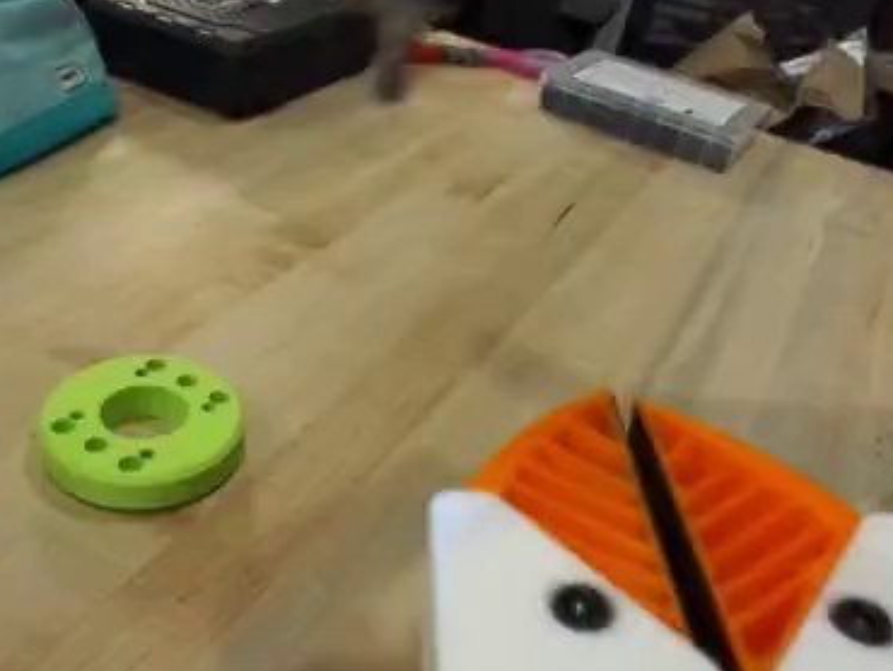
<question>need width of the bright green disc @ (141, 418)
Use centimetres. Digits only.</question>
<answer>8.3</answer>
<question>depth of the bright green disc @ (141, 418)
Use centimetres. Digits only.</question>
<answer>41.0</answer>
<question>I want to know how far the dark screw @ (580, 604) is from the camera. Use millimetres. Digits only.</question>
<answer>117</answer>
